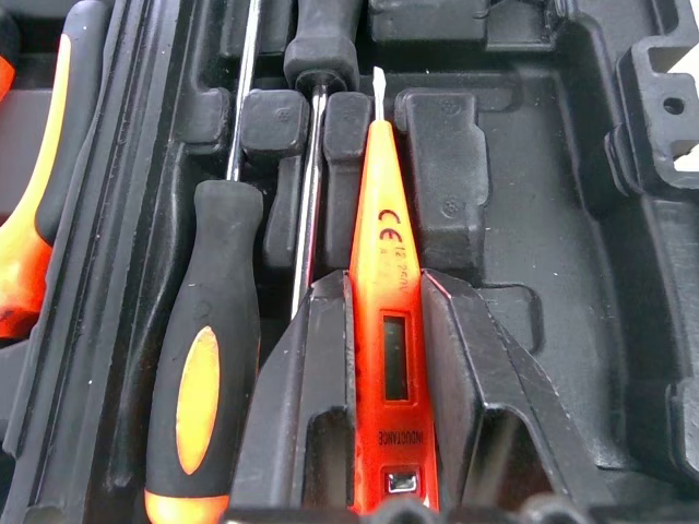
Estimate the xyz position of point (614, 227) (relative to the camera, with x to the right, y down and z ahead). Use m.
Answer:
(0.068, -0.009, 0.111)

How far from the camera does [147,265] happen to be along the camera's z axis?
0.344 ft

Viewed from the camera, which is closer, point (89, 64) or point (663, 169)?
point (663, 169)

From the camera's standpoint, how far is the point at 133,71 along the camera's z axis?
0.12 m

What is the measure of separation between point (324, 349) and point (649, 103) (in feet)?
0.33

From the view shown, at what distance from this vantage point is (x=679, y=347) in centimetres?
9.1

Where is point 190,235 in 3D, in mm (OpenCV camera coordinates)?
(-41, -7, 111)

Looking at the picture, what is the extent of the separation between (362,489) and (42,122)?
13.2 cm

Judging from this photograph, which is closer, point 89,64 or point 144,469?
point 144,469

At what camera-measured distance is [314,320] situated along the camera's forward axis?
0.257 feet

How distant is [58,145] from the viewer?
113 mm

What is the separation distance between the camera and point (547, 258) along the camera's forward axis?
11.6 cm

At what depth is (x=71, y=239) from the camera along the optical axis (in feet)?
0.34

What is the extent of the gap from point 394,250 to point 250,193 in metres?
0.04

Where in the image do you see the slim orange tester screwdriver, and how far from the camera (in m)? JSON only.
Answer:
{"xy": [382, 229], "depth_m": 0.097}

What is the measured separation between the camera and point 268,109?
116 millimetres

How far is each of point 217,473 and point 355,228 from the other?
0.203ft
